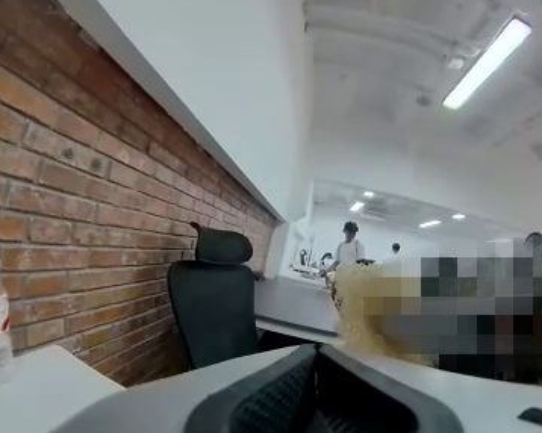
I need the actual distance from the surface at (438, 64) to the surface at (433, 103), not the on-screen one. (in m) My estimate is 0.716 metres.
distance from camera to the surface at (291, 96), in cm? Close to 174.4 centimetres.
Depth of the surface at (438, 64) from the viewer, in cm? Its depth is about 140.3 centimetres.
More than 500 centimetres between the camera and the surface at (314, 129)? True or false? false
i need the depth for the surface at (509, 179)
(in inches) I'd estimate 95.4 inches.
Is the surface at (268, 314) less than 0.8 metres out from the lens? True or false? false
